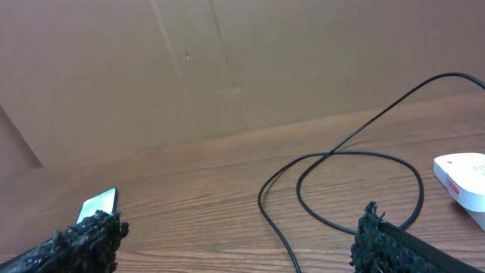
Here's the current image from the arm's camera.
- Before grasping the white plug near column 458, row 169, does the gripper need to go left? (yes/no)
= No
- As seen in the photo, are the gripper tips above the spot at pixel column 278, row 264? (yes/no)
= Yes
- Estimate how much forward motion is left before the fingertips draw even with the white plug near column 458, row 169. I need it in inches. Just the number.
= 6.9
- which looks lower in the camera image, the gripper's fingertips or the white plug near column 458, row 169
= The gripper's fingertips
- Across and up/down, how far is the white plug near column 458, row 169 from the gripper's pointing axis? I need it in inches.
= right 10.2; down 3.4
